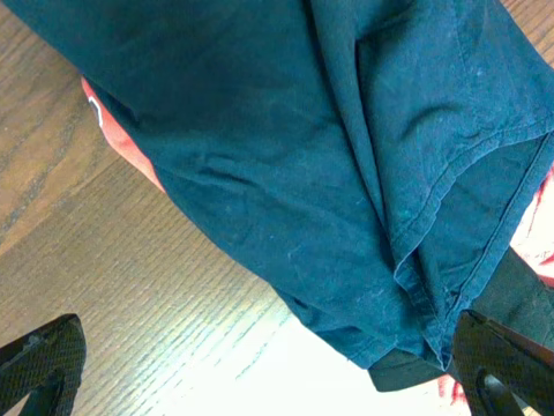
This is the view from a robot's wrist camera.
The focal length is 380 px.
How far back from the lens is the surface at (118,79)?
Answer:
It's roughly 0.215 metres from the lens.
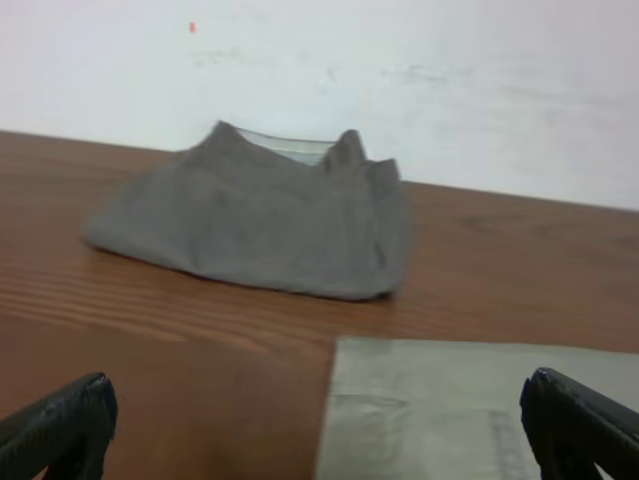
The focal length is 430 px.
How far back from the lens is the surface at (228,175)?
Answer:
It's roughly 0.510 metres from the lens.
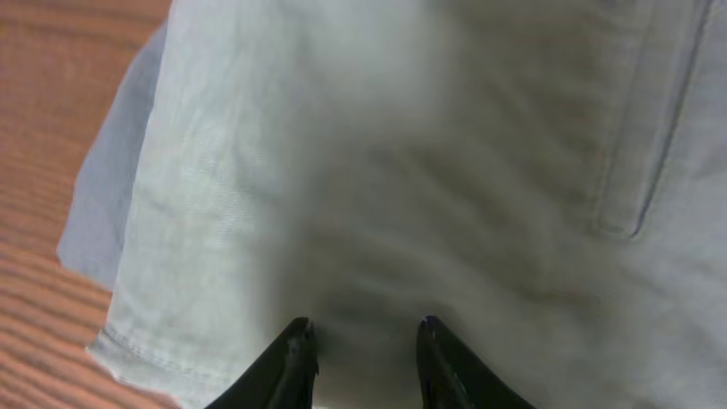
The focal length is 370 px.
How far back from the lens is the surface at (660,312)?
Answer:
It's roughly 0.102 metres from the lens.
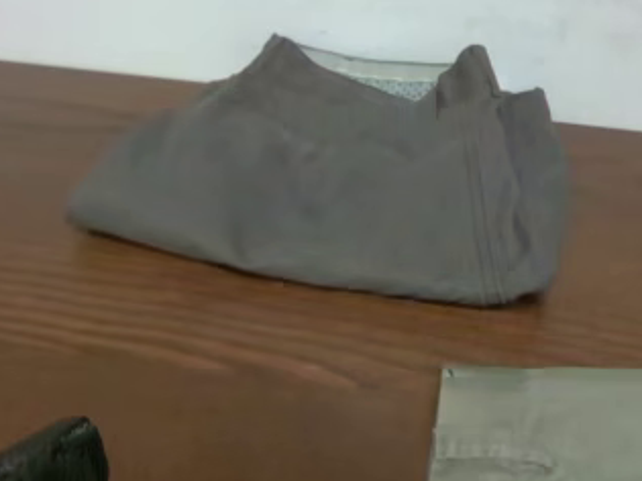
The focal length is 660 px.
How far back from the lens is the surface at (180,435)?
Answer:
It's roughly 0.306 metres from the lens.
